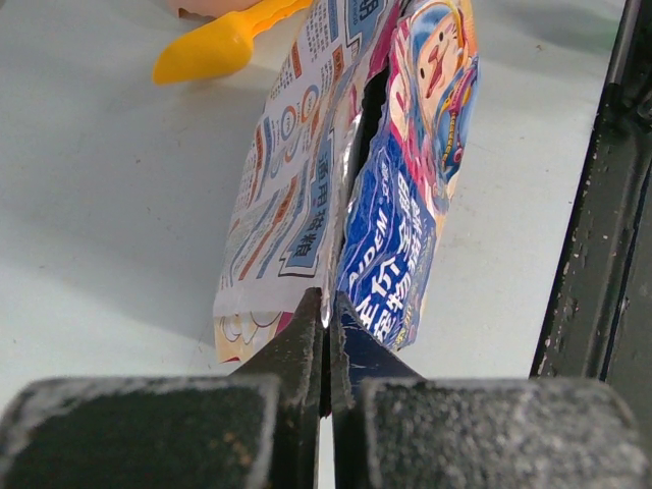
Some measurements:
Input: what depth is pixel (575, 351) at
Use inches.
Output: 16 in
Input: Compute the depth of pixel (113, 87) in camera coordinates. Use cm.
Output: 50 cm
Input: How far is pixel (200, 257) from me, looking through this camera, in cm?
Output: 45 cm
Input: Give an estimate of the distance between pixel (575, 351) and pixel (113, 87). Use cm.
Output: 57 cm
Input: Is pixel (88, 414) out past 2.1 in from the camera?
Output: no
